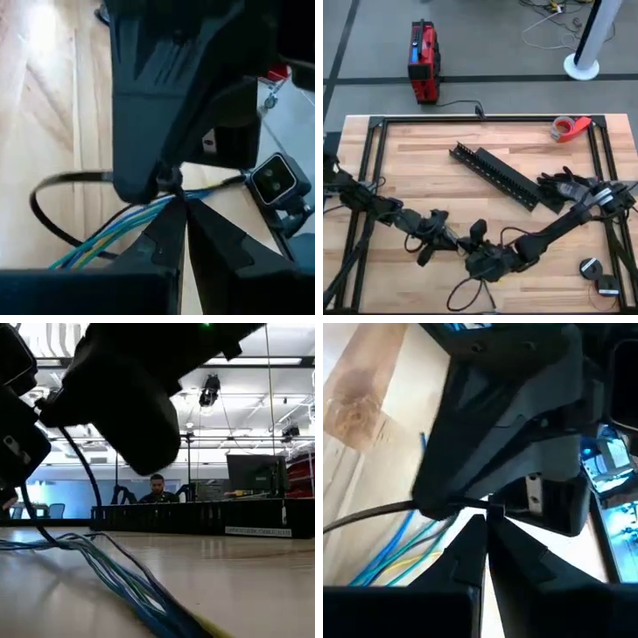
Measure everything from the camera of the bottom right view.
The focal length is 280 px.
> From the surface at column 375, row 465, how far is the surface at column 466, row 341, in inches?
5.0 inches.
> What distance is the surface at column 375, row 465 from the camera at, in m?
0.209 metres.
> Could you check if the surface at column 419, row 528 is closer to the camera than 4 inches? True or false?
False.
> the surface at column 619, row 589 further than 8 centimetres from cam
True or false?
False.
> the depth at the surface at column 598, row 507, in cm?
62.3 centimetres.
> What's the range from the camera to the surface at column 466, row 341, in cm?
11.6 centimetres.
